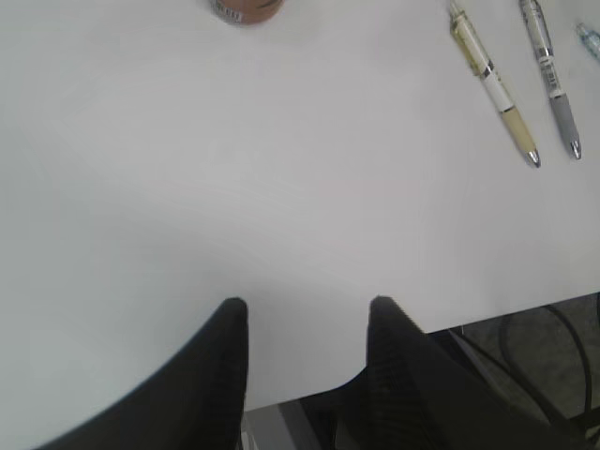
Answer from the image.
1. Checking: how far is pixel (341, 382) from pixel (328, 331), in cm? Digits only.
3.9
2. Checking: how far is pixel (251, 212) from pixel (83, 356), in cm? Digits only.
13.9
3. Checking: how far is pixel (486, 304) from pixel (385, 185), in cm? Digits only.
12.2
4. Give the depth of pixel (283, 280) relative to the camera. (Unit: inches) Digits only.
12.6
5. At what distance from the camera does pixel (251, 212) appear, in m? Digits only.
0.314
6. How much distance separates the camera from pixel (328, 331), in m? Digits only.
0.328
